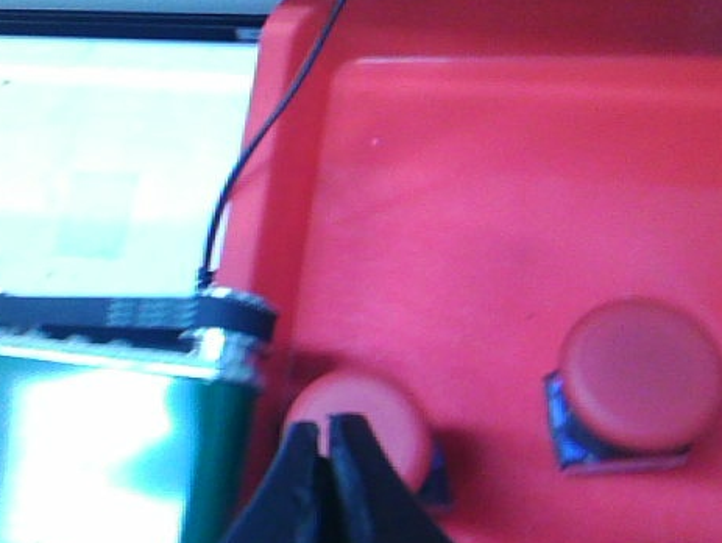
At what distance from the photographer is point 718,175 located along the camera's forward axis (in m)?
0.288

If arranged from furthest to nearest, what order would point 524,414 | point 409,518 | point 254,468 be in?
point 524,414 → point 254,468 → point 409,518

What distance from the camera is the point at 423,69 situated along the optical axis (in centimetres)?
32.0

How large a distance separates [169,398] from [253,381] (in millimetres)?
24

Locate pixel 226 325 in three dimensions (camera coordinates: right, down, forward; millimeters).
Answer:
(-38, 15, 216)

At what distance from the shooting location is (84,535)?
0.198 m

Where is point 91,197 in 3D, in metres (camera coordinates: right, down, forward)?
(-0.115, -0.032, 0.324)

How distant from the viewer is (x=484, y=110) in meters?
0.312

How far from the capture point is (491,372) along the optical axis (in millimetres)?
270

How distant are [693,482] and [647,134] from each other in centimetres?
12.7

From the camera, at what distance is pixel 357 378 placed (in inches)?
7.80

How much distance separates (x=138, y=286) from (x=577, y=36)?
7.80 inches

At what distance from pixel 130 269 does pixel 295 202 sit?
75mm

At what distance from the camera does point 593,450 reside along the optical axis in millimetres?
220

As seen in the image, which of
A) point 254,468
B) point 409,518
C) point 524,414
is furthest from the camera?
point 524,414

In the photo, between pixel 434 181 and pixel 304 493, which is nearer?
pixel 304 493

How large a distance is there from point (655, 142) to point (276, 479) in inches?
9.74

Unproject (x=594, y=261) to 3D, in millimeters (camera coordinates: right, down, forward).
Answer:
(84, -4, 281)

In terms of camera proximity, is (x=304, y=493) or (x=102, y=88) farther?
(x=102, y=88)

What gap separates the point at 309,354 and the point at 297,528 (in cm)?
20.0

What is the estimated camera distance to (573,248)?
28.4cm

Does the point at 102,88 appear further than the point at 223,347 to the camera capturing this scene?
Yes

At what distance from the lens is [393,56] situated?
0.321 metres
